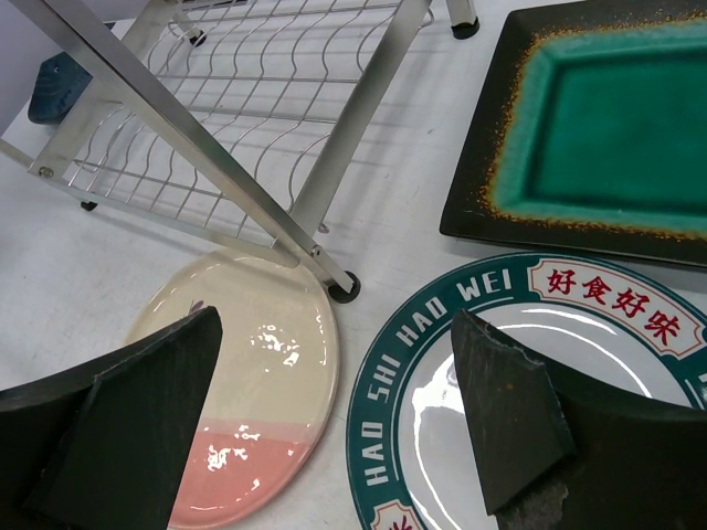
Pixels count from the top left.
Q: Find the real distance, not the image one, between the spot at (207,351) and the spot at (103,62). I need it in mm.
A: 104 millimeters.
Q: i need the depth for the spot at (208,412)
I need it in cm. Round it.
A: 32 centimeters.
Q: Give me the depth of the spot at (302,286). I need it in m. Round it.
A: 0.33 meters.
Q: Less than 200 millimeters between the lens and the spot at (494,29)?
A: No.
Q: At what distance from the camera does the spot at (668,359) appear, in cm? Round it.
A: 21 centimeters.
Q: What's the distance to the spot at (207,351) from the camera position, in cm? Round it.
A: 14 centimeters.
